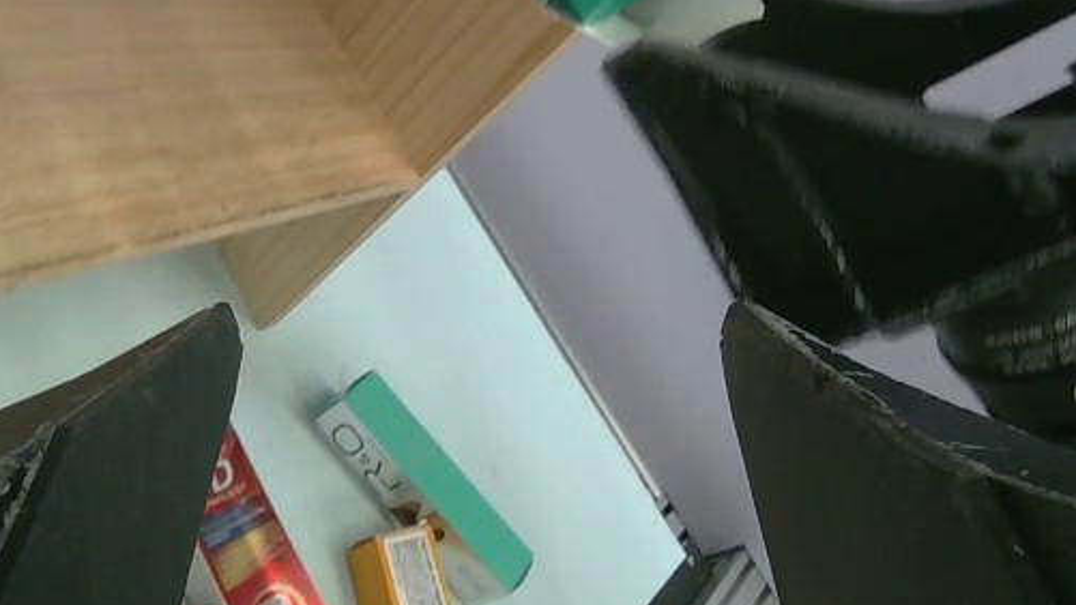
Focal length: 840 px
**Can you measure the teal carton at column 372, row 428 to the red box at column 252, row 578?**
13.3 cm

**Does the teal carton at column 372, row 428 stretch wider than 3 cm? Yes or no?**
yes

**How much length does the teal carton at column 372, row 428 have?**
18.2 cm

